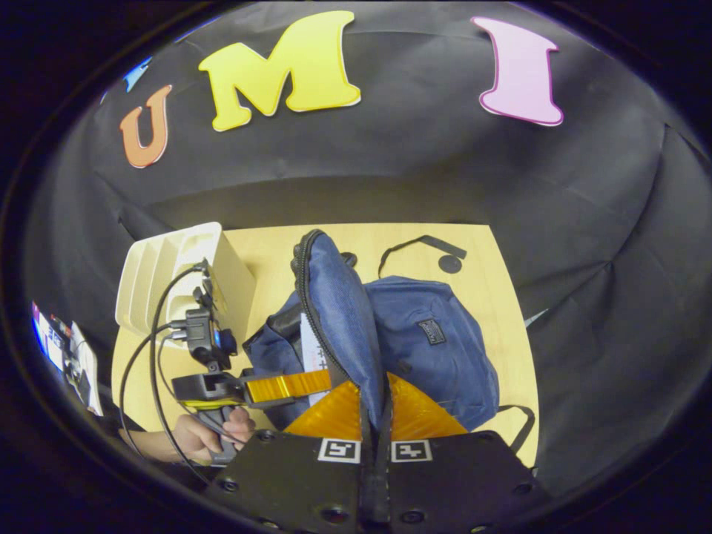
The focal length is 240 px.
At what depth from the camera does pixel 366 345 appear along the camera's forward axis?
4.66 inches

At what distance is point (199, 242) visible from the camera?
433 mm

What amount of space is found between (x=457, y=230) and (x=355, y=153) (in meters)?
0.353

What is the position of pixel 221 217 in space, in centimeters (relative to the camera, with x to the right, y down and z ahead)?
(-42.5, -18.6, 67.7)

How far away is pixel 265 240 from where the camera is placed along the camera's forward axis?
673 millimetres

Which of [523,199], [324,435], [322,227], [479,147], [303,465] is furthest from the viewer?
[322,227]

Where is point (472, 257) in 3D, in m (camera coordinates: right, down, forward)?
(0.283, -0.032, 0.552)

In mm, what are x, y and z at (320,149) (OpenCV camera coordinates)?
(-77, -282, 459)

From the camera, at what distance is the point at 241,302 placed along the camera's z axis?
0.492 metres

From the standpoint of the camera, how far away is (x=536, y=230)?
0.533 m

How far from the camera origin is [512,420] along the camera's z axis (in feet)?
0.951

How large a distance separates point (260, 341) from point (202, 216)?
536 mm

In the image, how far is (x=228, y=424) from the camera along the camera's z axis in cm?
17.8

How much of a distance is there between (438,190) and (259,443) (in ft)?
1.925

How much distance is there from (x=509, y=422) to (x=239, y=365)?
0.562 metres

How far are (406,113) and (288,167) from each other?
285 millimetres

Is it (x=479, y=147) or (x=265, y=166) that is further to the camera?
(x=265, y=166)

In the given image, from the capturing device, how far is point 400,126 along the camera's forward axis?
15.53 inches

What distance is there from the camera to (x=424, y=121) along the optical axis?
0.376 metres

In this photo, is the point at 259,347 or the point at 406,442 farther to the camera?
the point at 259,347

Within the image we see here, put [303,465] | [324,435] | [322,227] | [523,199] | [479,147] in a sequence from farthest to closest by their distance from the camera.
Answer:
[322,227], [523,199], [479,147], [324,435], [303,465]

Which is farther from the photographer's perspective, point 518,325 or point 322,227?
point 322,227

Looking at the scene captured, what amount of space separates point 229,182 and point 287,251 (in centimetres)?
27.1
